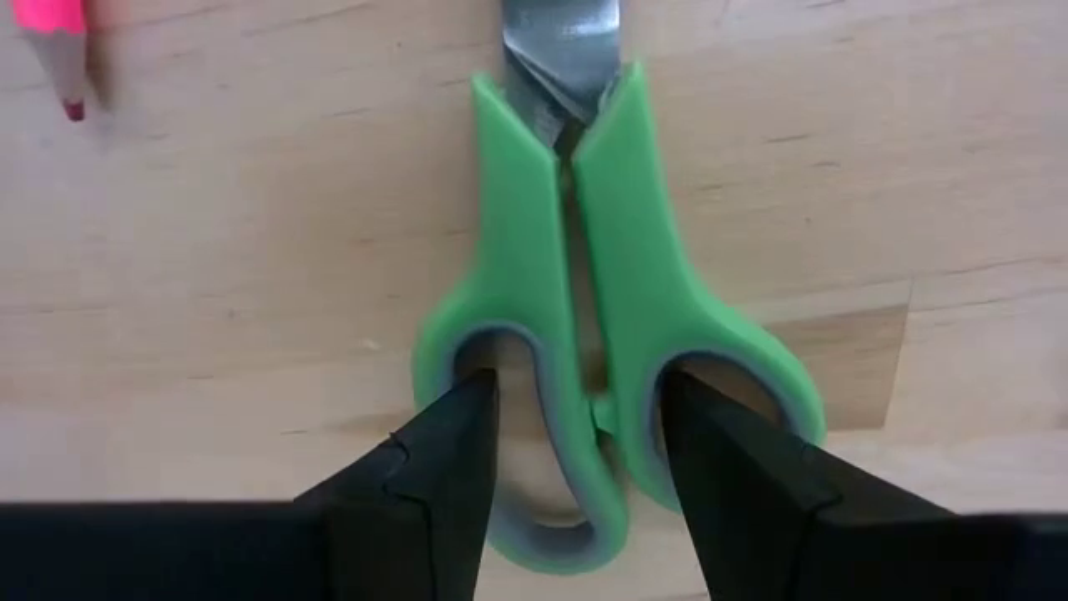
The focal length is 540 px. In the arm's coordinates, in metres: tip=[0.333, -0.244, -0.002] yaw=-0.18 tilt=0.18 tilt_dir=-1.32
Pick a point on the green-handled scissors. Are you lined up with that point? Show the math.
Green-handled scissors: pixel (670, 323)
Spot straight below the gripper: (587, 399)
Error right in the picture: about 0.012 m
Error up in the picture: about 0.023 m
Picture right, in the arm's axes = (cos(yaw), sin(yaw)) = (cos(-0.18), sin(-0.18)) = (0.984, -0.179)
Picture up, in the arm's axes = (-sin(yaw), cos(yaw)) = (0.179, 0.984)
Move = error right * picture right + error up * picture up = 0.012 * (0.984, -0.179) + 0.023 * (0.179, 0.984) = (0.016, 0.020) m
Goal = tip + move = (0.333, -0.244) + (0.016, 0.020) = (0.349, -0.224) m
Distance to move = sqrt(0.016^2 + 0.020^2) = 0.026 m
Lined up (within 0.02 m)? 0.026 >= 0.02, so no
